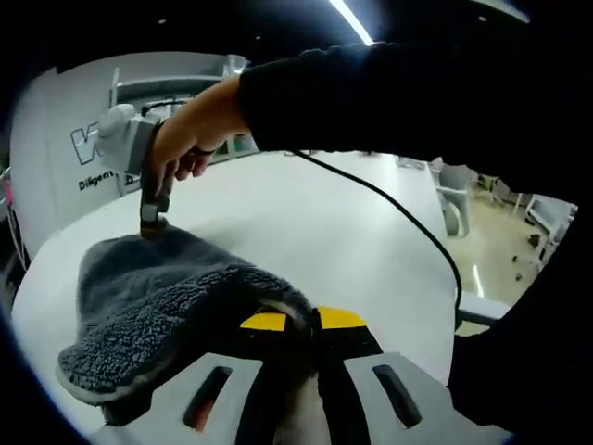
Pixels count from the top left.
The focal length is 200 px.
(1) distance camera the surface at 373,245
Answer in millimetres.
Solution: 220 millimetres
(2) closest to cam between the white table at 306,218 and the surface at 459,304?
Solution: The surface at 459,304
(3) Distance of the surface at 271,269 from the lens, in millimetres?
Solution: 193 millimetres
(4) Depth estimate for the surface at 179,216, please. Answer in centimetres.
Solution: 34.7 centimetres
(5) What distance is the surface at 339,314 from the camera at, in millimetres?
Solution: 100 millimetres
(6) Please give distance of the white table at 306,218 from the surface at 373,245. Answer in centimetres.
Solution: 11.5 centimetres
